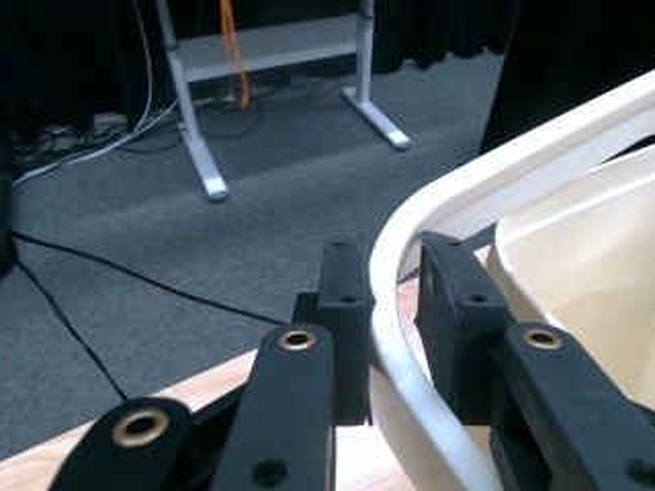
Of the surface at (x=23, y=266) and the surface at (x=134, y=416), the more remote from the camera is the surface at (x=23, y=266).
How much farther the surface at (x=179, y=234) is than the surface at (x=230, y=338) from the camera: 26cm.
The z-distance from the camera to the surface at (x=177, y=199) is 155cm.
The camera's distance to the surface at (x=115, y=361) is greater than its distance to the surface at (x=518, y=170) by 100cm.
From the surface at (x=518, y=170) to the surface at (x=179, y=234) it is 140cm.
The segment joining the surface at (x=134, y=416) and the surface at (x=230, y=338) has a length of 116cm.
The straight-line distance between the surface at (x=177, y=199) and the surface at (x=115, y=361) is 61cm.
